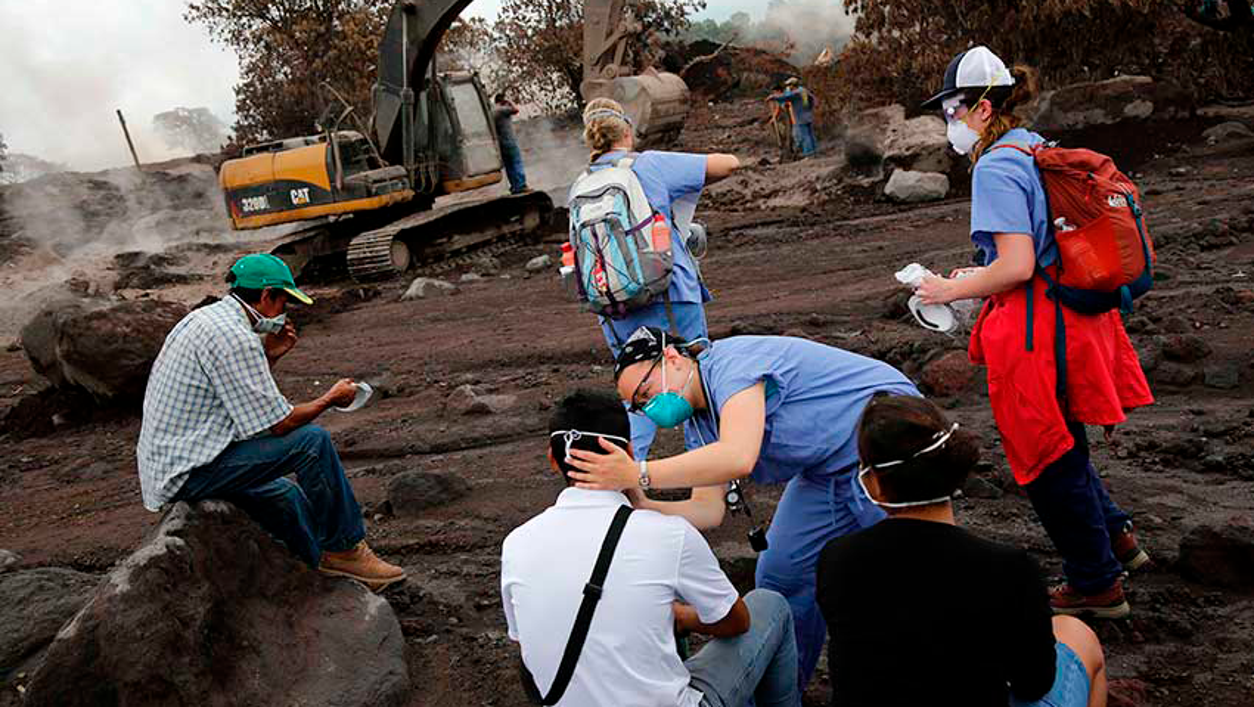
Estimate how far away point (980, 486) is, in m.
5.027
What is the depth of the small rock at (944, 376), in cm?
651.6
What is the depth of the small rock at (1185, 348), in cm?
627.0
